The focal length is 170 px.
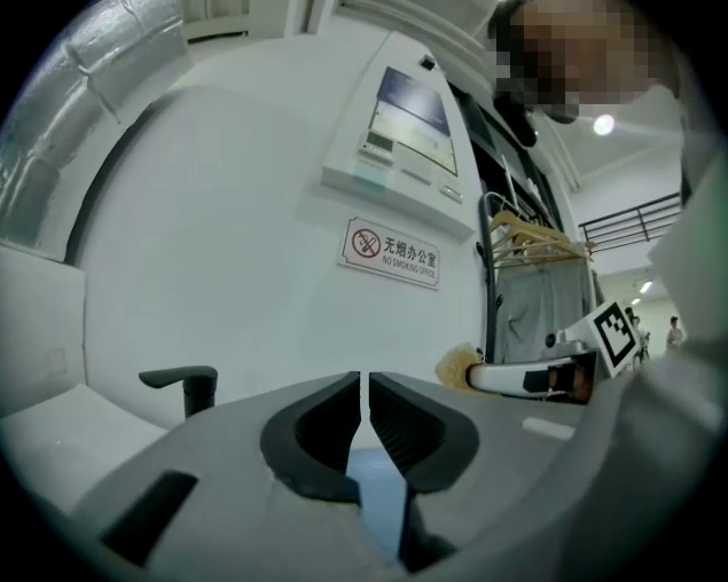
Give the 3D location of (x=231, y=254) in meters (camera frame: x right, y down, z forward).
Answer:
(-0.239, -0.064, 0.263)

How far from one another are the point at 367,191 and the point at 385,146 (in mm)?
135

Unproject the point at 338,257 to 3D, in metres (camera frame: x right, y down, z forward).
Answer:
(-0.050, -0.067, 0.334)

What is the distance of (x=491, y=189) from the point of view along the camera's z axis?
134.0 cm

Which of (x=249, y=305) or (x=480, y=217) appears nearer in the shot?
(x=249, y=305)

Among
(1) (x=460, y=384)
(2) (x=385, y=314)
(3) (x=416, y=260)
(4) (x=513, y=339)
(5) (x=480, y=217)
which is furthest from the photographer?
(4) (x=513, y=339)

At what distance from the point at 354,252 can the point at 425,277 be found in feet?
0.598

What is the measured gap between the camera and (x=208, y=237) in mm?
247

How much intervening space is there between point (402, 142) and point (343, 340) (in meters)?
0.519

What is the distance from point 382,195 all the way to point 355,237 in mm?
120

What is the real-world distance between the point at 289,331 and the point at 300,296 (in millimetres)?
67

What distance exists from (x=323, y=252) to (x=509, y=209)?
2.397 ft

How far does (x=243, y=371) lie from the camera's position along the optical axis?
248 mm

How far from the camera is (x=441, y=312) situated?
405 mm

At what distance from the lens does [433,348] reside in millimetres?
384

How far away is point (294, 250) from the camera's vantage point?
30.6 centimetres

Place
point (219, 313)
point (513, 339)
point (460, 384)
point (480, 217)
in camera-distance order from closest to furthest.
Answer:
1. point (460, 384)
2. point (219, 313)
3. point (480, 217)
4. point (513, 339)

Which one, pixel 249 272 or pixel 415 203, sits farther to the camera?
pixel 415 203

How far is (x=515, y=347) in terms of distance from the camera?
58.6 centimetres

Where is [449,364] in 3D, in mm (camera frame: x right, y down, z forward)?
(87, 76, 158)

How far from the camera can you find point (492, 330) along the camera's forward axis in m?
0.394

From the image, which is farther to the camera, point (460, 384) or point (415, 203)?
point (415, 203)

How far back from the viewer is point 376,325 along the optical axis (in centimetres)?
34.5
